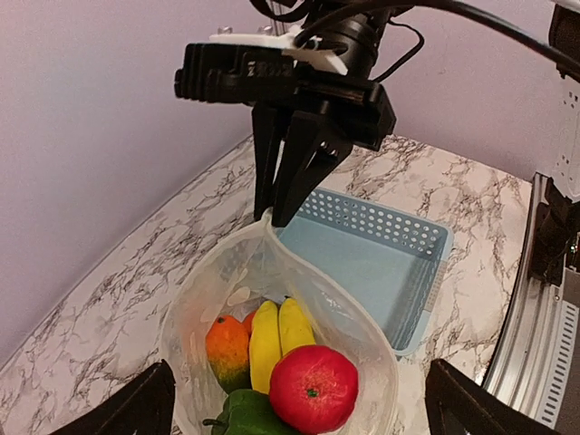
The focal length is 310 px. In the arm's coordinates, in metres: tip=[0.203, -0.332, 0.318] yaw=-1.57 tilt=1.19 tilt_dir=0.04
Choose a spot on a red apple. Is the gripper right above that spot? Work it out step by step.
Red apple: at (314, 380)
Spot straight below the gripper: (323, 423)
Gap right in the image ≈ -0.004 m
Gap up in the image ≈ 0.030 m
Image right, in the arm's axes = (cos(yaw), sin(yaw)) = (cos(-1.57), sin(-1.57)) = (0.001, -1.000)
Image up, in the arm's axes = (-sin(yaw), cos(yaw)) = (1.000, 0.001)
Move = gap right · image right + gap up · image up = -0.004 · (0.001, -1.000) + 0.030 · (1.000, 0.001) = (0.030, 0.004) m
Target = tip + move = (0.203, -0.332) + (0.030, 0.004) = (0.233, -0.328) m
Length of the move = √(0.030² + 0.004²) = 0.030 m
Lined up (within 0.02 m)? 0.030 ≥ 0.02, so no
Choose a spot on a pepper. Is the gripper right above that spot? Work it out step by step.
Pepper: at (248, 414)
Spot straight below the gripper: (323, 423)
Gap right in the image ≈ -0.060 m
Gap up in the image ≈ 0.009 m
Image right, in the arm's axes = (cos(yaw), sin(yaw)) = (cos(-1.57), sin(-1.57)) = (0.001, -1.000)
Image up, in the arm's axes = (-sin(yaw), cos(yaw)) = (1.000, 0.001)
Move = gap right · image right + gap up · image up = -0.060 · (0.001, -1.000) + 0.009 · (1.000, 0.001) = (0.009, 0.060) m
Target = tip + move = (0.203, -0.332) + (0.009, 0.060) = (0.212, -0.272) m
Length of the move = √(0.009² + 0.060²) = 0.061 m
Lined up (within 0.02 m)? 0.061 ≥ 0.02, so no
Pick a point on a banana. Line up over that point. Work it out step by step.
Banana: at (265, 340)
Spot straight below the gripper: (323, 423)
Gap right in the image ≈ -0.054 m
Gap up in the image ≈ 0.086 m
Image right, in the arm's axes = (cos(yaw), sin(yaw)) = (cos(-1.57), sin(-1.57)) = (0.001, -1.000)
Image up, in the arm's axes = (-sin(yaw), cos(yaw)) = (1.000, 0.001)
Move = gap right · image right + gap up · image up = -0.054 · (0.001, -1.000) + 0.086 · (1.000, 0.001) = (0.086, 0.054) m
Target = tip + move = (0.203, -0.332) + (0.086, 0.054) = (0.289, -0.278) m
Length of the move = √(0.086² + 0.054²) = 0.102 m
Already lined up (within 0.02 m)? 0.102 ≥ 0.02, so no
